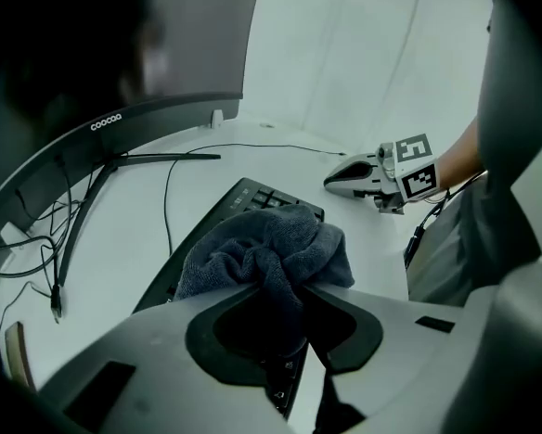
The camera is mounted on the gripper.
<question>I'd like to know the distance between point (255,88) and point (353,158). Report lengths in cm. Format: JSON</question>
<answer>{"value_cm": 63.5}</answer>
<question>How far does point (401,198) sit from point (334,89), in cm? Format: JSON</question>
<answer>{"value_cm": 56.0}</answer>
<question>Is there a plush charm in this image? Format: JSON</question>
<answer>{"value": false}</answer>
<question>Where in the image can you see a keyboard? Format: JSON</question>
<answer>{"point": [256, 197]}</answer>
